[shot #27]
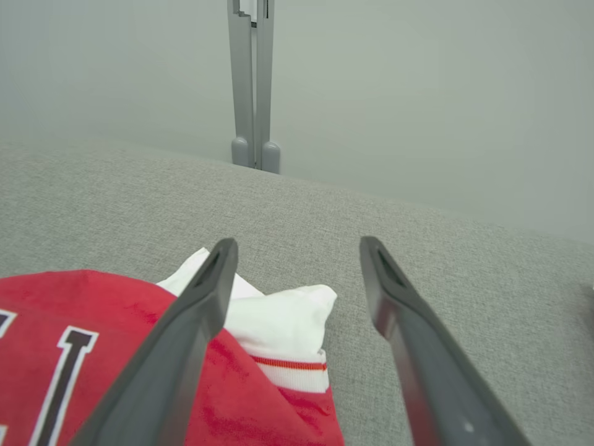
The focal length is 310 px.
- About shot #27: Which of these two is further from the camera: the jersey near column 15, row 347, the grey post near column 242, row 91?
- The grey post.
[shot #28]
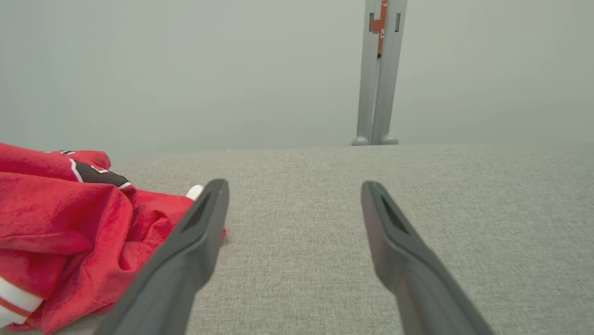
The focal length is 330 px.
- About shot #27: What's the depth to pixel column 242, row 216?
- 28.5 cm.
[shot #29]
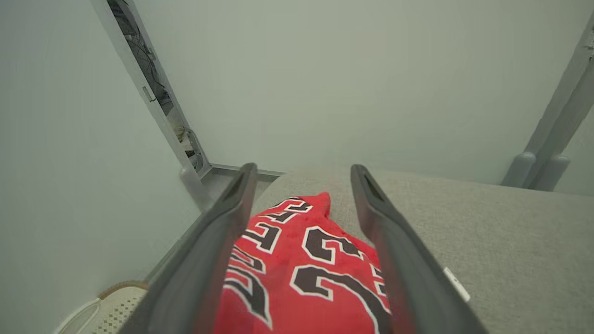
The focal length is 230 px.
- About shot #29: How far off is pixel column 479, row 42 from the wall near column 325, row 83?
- 30.3 cm.
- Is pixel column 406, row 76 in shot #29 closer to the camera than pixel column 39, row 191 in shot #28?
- No.
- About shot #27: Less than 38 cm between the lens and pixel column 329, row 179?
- No.
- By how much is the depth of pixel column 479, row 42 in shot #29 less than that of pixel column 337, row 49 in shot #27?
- 11.1 cm.
